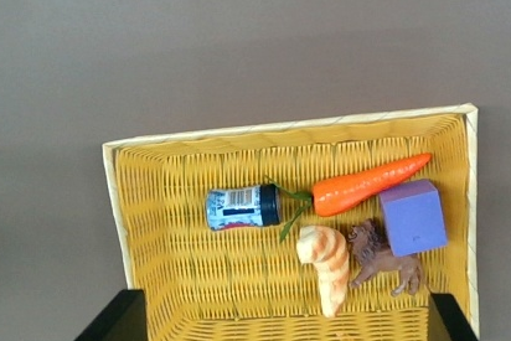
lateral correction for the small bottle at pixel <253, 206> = left
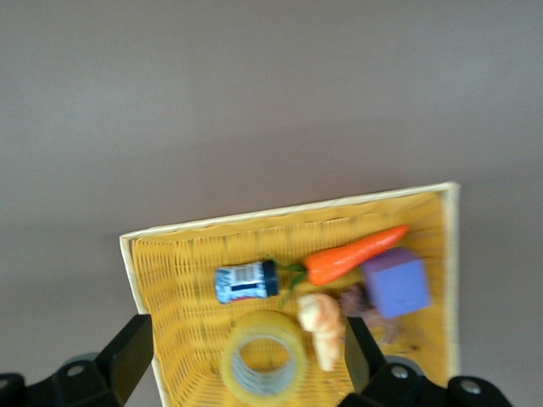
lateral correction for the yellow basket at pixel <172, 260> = left
